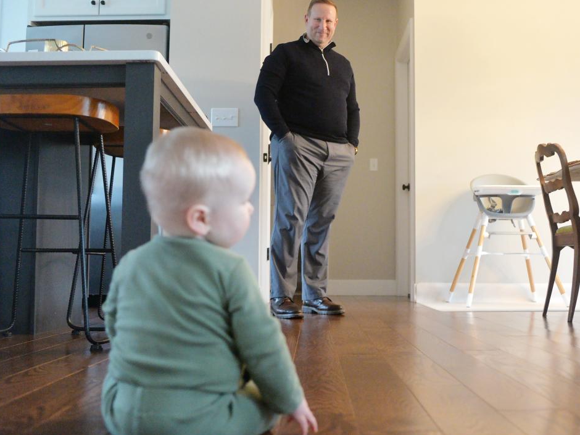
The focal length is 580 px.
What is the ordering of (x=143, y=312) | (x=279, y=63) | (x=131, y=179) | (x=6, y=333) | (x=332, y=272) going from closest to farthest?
(x=143, y=312) → (x=131, y=179) → (x=6, y=333) → (x=279, y=63) → (x=332, y=272)

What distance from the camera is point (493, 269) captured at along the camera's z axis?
4217mm

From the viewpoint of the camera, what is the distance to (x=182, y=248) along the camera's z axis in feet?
2.46

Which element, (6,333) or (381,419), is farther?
(6,333)

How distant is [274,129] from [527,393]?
5.86 ft

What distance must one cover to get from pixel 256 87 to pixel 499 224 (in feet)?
8.12

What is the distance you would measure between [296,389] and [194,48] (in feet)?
9.37

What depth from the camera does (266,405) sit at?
82 cm

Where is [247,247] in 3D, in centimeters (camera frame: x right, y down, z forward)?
(-23, 16, 315)

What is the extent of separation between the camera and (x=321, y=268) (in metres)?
2.91

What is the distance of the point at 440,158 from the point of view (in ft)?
14.1

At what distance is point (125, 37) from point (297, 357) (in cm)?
267

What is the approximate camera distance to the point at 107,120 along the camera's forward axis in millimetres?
1704

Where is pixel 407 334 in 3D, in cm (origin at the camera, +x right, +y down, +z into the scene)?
(43, 43, 213)

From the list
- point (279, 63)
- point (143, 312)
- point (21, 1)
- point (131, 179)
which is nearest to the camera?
point (143, 312)

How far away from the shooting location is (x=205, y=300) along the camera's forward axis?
0.74 meters

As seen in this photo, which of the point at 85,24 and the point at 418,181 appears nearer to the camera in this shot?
the point at 85,24

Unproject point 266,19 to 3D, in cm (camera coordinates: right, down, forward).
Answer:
(-15, -121, 355)

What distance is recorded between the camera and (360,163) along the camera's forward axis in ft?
16.9

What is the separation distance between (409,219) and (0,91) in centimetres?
358

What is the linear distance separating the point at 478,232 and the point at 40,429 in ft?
12.5

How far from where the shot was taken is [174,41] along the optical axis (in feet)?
10.9

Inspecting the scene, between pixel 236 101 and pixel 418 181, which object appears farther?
pixel 418 181
